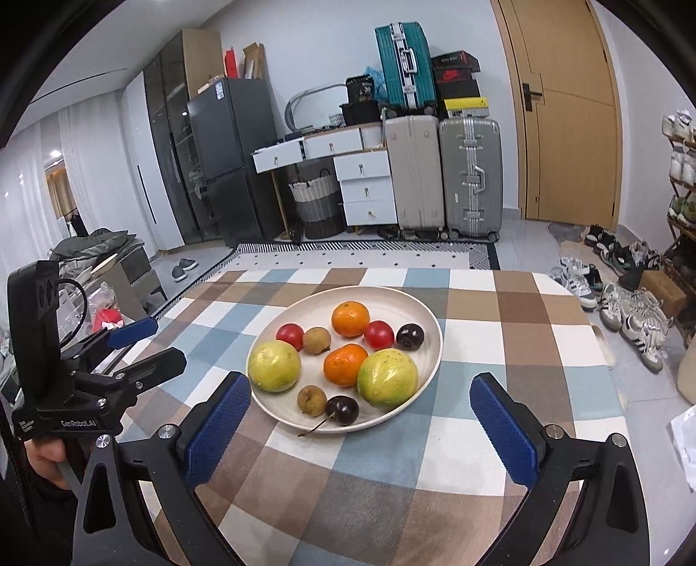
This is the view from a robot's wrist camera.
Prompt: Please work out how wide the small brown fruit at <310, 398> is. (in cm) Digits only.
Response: 2.4

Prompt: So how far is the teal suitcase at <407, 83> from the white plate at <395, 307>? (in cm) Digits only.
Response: 147.9

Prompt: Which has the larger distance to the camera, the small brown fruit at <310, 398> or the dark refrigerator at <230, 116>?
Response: dark refrigerator

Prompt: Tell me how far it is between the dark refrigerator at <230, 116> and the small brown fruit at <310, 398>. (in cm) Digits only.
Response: 210.5

